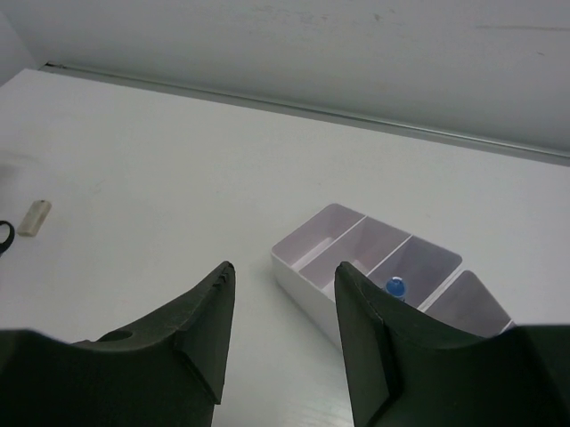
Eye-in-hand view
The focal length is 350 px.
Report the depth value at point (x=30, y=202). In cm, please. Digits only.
49.9
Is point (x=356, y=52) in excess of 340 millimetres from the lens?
Yes
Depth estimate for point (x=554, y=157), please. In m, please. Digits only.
0.508
